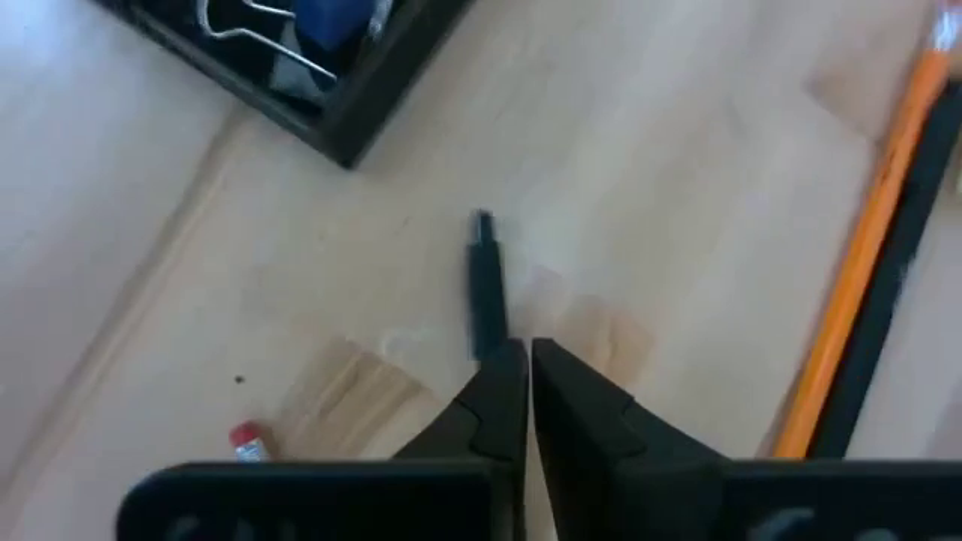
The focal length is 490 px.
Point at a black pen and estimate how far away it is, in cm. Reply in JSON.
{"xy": [484, 302], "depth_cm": 14.4}
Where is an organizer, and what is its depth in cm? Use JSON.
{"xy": [323, 75], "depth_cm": 13.6}
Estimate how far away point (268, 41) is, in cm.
13.4
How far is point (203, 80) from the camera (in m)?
0.148
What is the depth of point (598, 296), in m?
0.151
